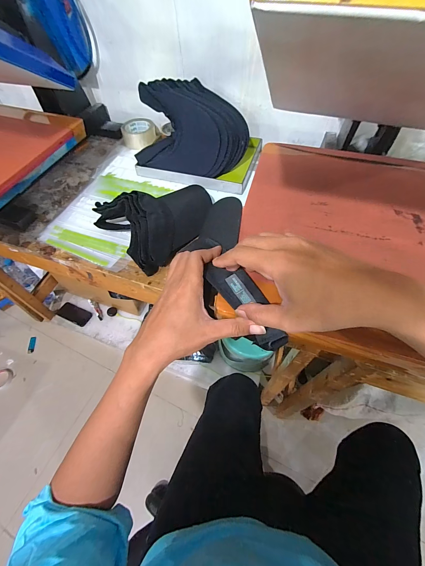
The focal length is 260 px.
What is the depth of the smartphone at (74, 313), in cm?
127.4
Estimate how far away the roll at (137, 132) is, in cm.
79.6
